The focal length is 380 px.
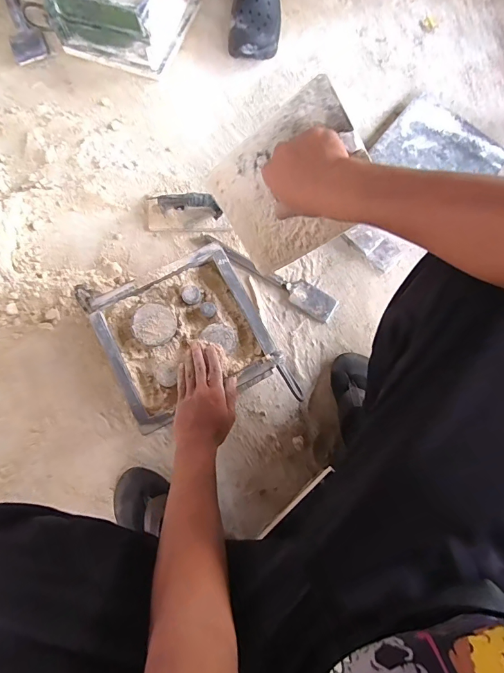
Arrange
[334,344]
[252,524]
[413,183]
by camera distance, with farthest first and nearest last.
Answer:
[334,344], [252,524], [413,183]

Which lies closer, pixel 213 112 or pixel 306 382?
pixel 306 382

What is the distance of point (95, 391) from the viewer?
697 millimetres

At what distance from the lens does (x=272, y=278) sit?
29.61 inches

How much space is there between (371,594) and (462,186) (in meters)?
0.33

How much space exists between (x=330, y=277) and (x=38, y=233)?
0.60 m

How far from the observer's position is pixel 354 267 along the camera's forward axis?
0.77m

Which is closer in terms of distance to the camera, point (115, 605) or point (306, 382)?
point (115, 605)

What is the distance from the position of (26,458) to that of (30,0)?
3.337ft

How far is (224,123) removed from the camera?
83.0cm

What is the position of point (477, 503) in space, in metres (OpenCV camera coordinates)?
(0.199, 0.147, 0.332)

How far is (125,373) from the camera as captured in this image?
1.959 ft

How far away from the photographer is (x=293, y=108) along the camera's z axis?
1.445 feet

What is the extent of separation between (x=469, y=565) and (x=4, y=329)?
2.616 ft

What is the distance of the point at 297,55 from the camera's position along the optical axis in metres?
0.86

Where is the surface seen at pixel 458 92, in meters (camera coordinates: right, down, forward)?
(0.472, -0.558, 0.861)

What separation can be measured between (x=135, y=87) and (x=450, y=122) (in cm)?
69.0

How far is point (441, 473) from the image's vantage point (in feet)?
1.10

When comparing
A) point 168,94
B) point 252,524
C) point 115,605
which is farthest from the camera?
point 168,94

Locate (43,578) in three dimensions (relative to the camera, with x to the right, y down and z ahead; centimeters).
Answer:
(-17.2, 20.0, 31.0)

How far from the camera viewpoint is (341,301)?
29.92 inches

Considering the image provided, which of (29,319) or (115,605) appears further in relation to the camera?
(29,319)

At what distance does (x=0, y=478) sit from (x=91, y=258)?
438 millimetres
